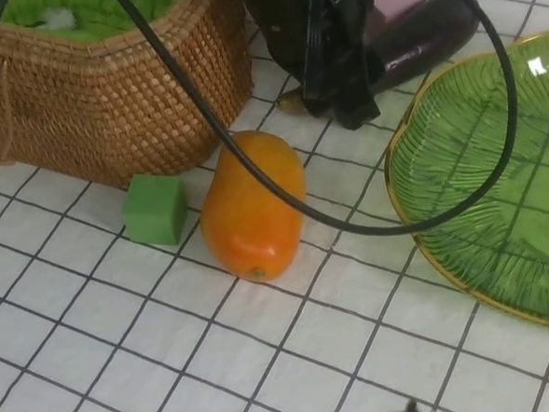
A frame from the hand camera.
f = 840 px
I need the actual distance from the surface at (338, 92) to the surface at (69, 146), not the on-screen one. 19.9 centimeters
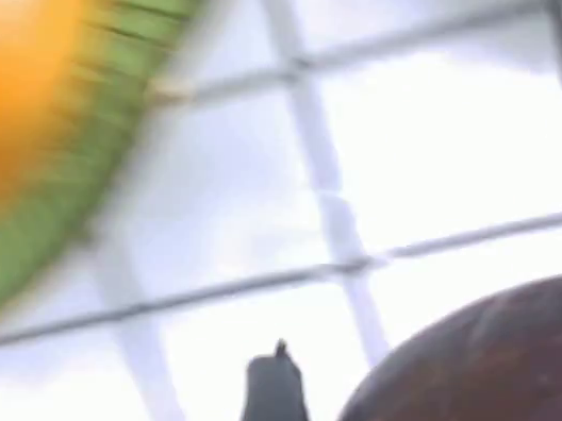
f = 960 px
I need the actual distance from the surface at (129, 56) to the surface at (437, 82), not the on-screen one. 6.1 centimeters
